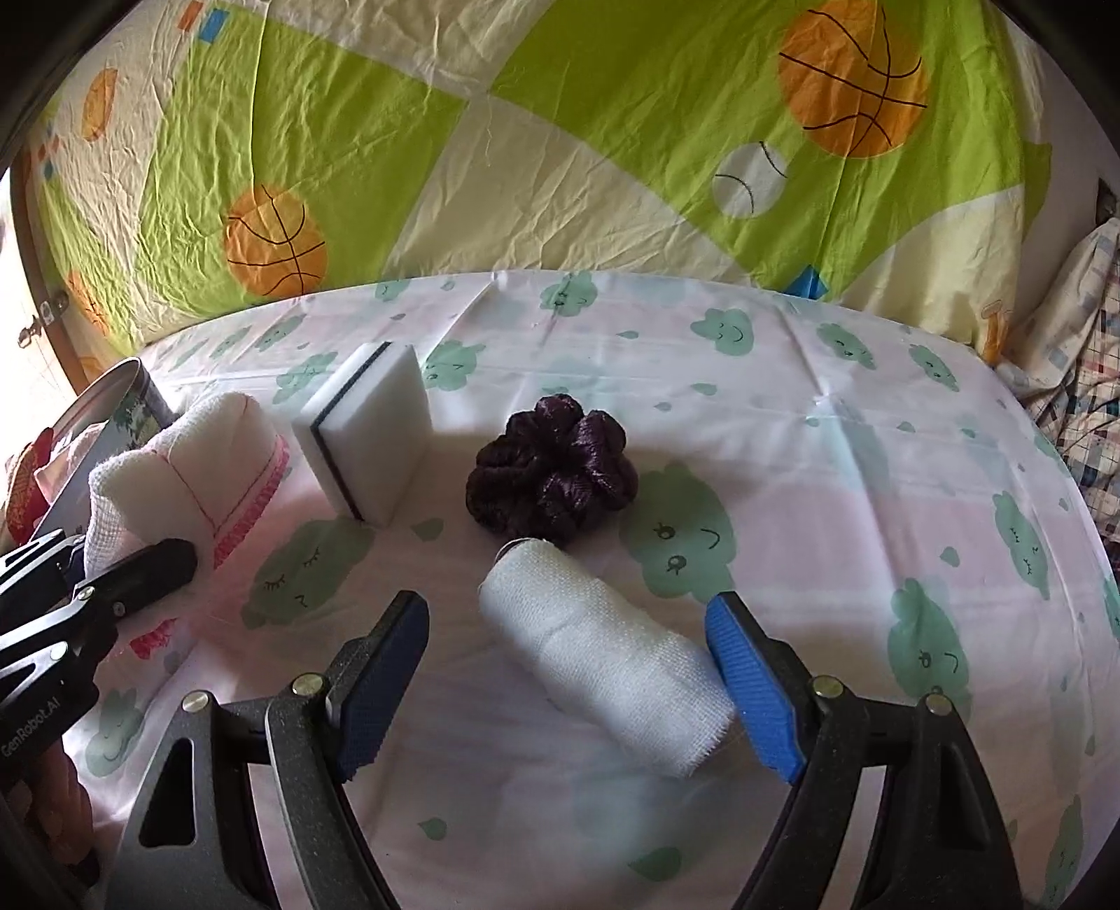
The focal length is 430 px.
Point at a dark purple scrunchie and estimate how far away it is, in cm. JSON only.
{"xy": [554, 477], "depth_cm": 14.9}
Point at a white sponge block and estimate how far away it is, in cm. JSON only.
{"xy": [365, 442], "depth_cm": 14.4}
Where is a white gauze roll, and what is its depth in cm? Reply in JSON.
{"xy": [603, 645], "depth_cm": 10.2}
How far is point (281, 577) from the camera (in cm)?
15.1
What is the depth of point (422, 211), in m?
0.315
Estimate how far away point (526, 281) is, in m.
0.331
